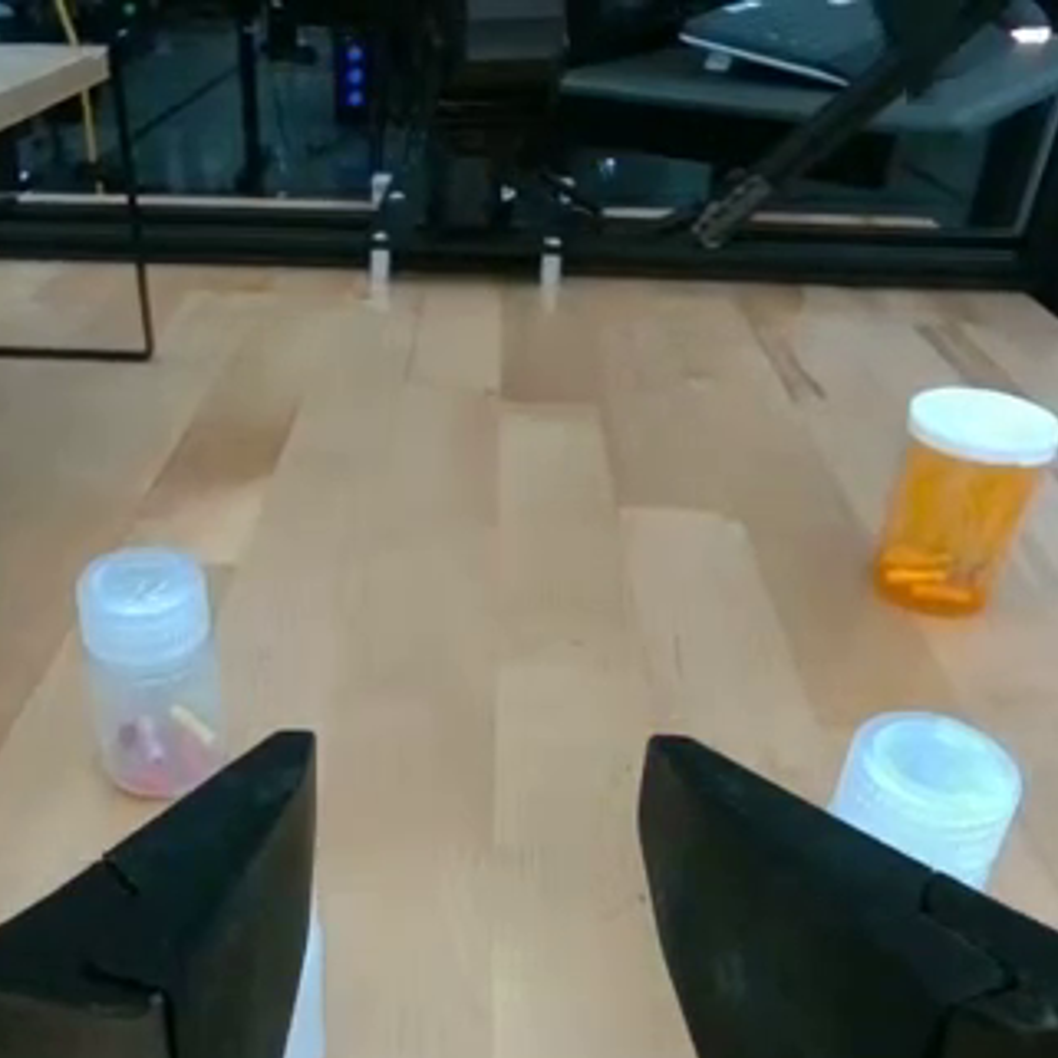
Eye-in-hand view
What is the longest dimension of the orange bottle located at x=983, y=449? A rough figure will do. roughly 0.07 metres
